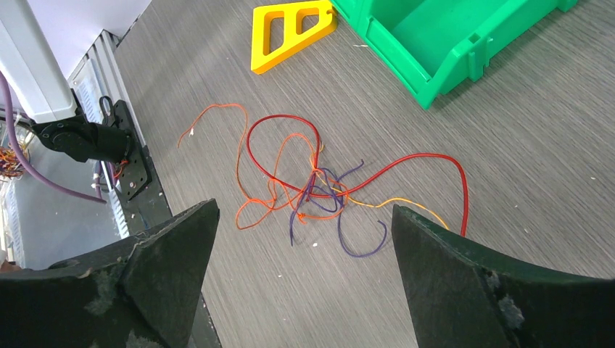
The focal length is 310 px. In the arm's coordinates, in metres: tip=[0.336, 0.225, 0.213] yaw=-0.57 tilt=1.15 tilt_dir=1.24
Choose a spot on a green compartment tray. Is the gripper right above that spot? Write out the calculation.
Green compartment tray: at (436, 39)
Going straight down, the gripper lands at: (396, 227)
Gap right in the image: about 0.055 m
Gap up in the image: about 0.193 m
Image right, in the arm's axes = (cos(yaw), sin(yaw)) = (cos(-0.57), sin(-0.57)) = (0.842, -0.540)
Image up, in the arm's axes = (-sin(yaw), cos(yaw)) = (0.540, 0.842)
Move = gap right * image right + gap up * image up = 0.055 * (0.842, -0.540) + 0.193 * (0.540, 0.842) = (0.151, 0.133) m
Goal = tip + move = (0.336, 0.225) + (0.151, 0.133) = (0.487, 0.358) m
Distance to move = sqrt(0.151^2 + 0.133^2) = 0.201 m
Lined up (within 0.02 m)? 0.201 >= 0.02, so no
